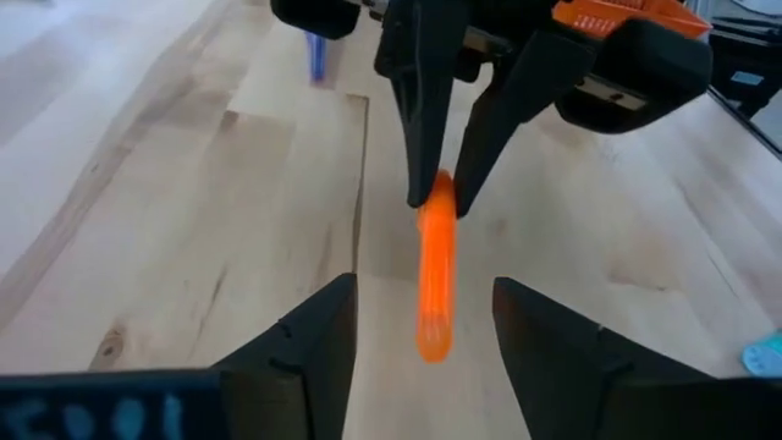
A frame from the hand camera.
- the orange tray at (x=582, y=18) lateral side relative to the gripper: right
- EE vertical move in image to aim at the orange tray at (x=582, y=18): up
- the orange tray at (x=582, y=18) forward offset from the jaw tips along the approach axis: 13.8 in
